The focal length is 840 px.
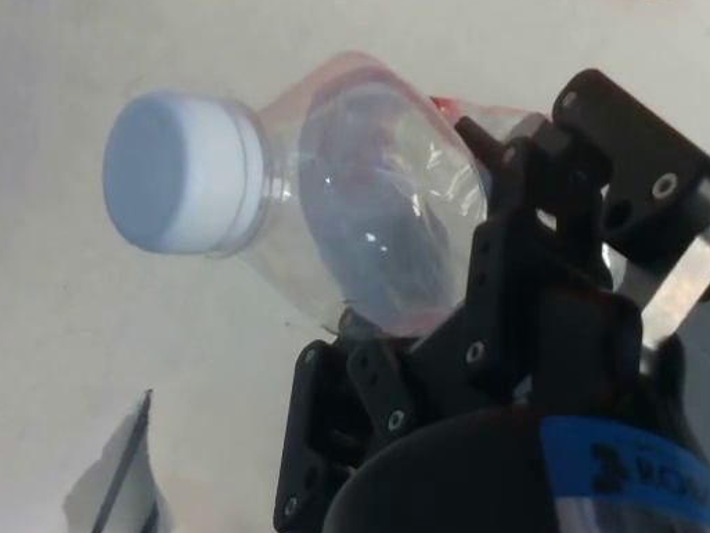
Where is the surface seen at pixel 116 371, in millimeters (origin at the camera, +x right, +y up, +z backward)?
(-153, -68, -539)

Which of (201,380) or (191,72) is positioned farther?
(201,380)

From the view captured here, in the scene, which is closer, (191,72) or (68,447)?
(191,72)

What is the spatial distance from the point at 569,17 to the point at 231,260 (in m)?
0.252

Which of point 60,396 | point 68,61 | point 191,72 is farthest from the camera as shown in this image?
point 60,396

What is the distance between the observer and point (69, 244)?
46.8 cm

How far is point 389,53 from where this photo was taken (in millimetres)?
478

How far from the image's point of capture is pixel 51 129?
0.424 meters

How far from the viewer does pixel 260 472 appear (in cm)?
66.4

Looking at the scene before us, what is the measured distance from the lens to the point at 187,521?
0.635m

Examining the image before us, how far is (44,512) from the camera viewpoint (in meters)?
0.584

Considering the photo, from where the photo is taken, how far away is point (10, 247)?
1.492 ft

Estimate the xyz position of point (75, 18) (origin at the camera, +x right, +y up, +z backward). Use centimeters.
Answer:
(-13.0, 11.5, -39.7)

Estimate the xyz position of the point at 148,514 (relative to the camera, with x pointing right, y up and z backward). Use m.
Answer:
(-0.159, -0.191, -0.643)

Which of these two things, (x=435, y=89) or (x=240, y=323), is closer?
(x=435, y=89)

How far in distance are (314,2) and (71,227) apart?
0.584 ft

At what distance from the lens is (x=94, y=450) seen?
22.51 inches

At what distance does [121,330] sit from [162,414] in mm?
87

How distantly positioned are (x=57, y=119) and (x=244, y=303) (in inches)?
6.95

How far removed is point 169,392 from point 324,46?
0.842ft

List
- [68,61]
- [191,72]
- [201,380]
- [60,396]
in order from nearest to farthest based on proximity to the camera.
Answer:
1. [68,61]
2. [191,72]
3. [60,396]
4. [201,380]

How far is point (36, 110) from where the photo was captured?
16.34 inches

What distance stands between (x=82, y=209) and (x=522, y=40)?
0.274m
